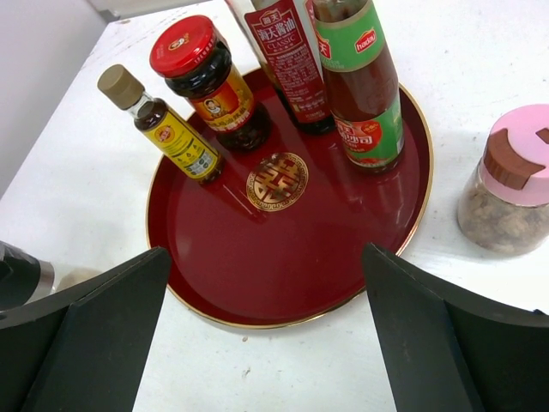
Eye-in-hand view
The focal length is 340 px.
Is the yellow-capped sauce bottle at column 172, row 135 less than 6 in from where the fingers end? Answer yes or no. -> no
Is the round dark-red tray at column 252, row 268 less than 4.3 in from where the fingers end? Answer yes or no. -> no
Is the red-lidded jar at column 190, row 53 less than 3 in from where the fingers end? Answer yes or no. -> no
